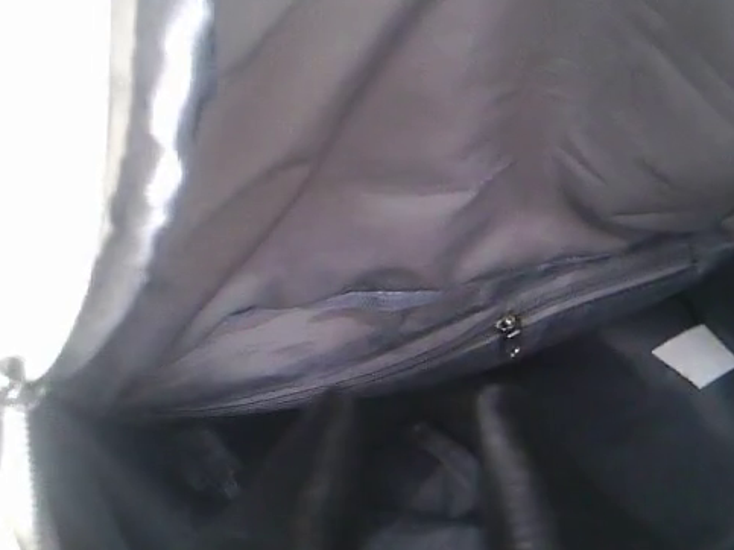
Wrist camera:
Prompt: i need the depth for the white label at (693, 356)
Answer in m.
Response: 0.345 metres

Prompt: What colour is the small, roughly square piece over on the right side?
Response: White

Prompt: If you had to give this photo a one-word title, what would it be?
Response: Inside

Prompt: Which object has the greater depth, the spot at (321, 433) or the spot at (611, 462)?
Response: The spot at (611, 462)

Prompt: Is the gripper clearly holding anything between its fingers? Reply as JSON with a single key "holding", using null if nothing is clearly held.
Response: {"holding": null}

